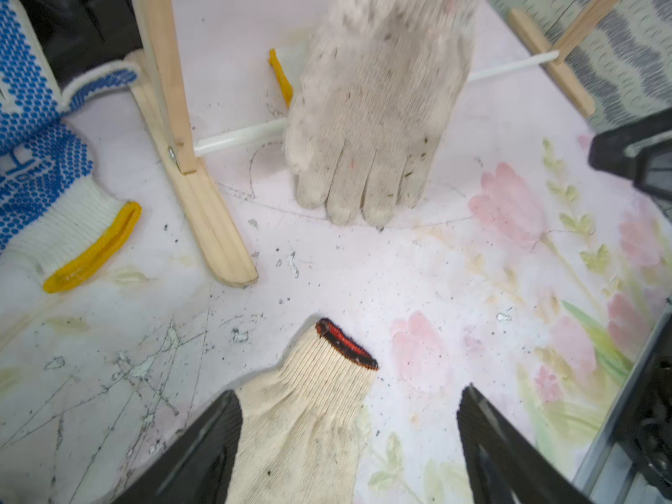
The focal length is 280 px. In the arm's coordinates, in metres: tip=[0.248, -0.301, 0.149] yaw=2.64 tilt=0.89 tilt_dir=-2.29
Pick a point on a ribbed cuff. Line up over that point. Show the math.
Ribbed cuff: pixel (337, 361)
Where the gripper would land: (303, 386)
Offset right in the image: about 0.025 m
Offset up in the image: about 0.016 m
Image right, in the arm's axes = (cos(yaw), sin(yaw)) = (cos(2.64), sin(2.64)) = (-0.877, 0.481)
Image up, in the arm's axes = (-sin(yaw), cos(yaw)) = (-0.481, -0.877)
Move = offset right * image right + offset up * image up = 0.025 * (-0.877, 0.481) + 0.016 * (-0.481, -0.877) = (-0.030, -0.002) m
Target = tip + move = (0.248, -0.301) + (-0.030, -0.002) = (0.218, -0.303) m
Length of the move = sqrt((-0.030)^2 + (-0.002)^2) = 0.030 m
Lined up before moving (within 0.02 m)? 0.030 >= 0.02, so no
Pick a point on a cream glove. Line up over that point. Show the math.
Cream glove: pixel (301, 418)
Where the gripper would land: (303, 386)
Offset right in the image: about 0.001 m
Offset up in the image: about -0.020 m
Image right, in the arm's axes = (cos(yaw), sin(yaw)) = (cos(2.64), sin(2.64)) = (-0.877, 0.481)
Image up, in the arm's axes = (-sin(yaw), cos(yaw)) = (-0.481, -0.877)
Move = offset right * image right + offset up * image up = 0.001 * (-0.877, 0.481) + (-0.020) * (-0.481, -0.877) = (0.009, 0.018) m
Target = tip + move = (0.248, -0.301) + (0.009, 0.018) = (0.257, -0.283) m
Length of the move = sqrt(0.009^2 + 0.018^2) = 0.02012 m
Lined up before moving (within 0.02 m)? 0.02012 >= 0.02, so no
